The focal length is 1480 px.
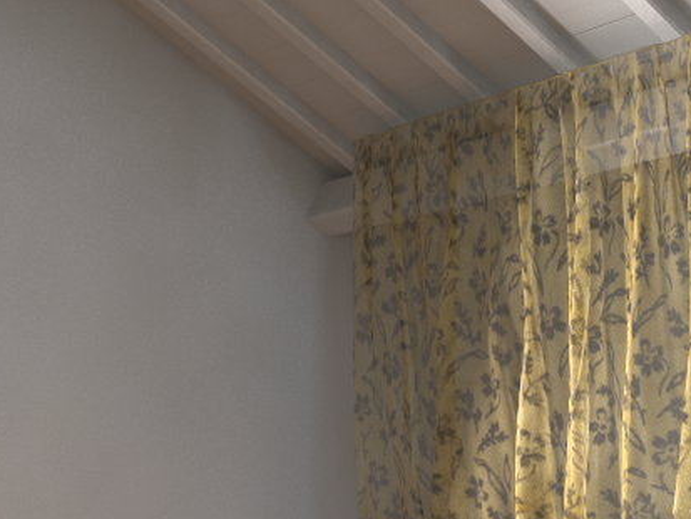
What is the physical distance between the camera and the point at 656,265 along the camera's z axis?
13887 mm

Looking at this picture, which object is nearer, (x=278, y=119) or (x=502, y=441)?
(x=278, y=119)

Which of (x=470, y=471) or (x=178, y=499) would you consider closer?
(x=178, y=499)

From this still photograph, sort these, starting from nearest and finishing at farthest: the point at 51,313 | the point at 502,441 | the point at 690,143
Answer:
the point at 51,313
the point at 502,441
the point at 690,143

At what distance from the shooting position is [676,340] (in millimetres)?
13988

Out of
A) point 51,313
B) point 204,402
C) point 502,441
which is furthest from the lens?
point 502,441

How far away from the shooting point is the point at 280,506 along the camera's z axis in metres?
5.90

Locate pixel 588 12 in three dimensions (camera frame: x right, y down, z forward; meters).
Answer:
(0.75, -0.77, 4.80)

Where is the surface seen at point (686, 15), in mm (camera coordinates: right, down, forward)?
(1022, -728, 4650)

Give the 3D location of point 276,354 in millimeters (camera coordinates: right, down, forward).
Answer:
(-278, 382, 5985)

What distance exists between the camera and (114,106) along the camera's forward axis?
5.67 meters

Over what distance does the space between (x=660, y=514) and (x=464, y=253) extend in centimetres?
366

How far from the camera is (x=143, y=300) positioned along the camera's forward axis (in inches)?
222

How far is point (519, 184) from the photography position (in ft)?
77.1

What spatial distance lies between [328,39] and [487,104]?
1001 centimetres

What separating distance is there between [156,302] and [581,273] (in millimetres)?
17193

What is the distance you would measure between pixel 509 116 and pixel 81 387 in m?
9.72

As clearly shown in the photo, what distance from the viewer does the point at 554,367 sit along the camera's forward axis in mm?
15106

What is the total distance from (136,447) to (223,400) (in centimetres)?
44

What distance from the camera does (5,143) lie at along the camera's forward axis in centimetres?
536

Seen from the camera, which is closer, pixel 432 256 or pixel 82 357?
pixel 82 357

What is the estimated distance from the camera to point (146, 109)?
18.9ft

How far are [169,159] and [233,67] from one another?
432 mm
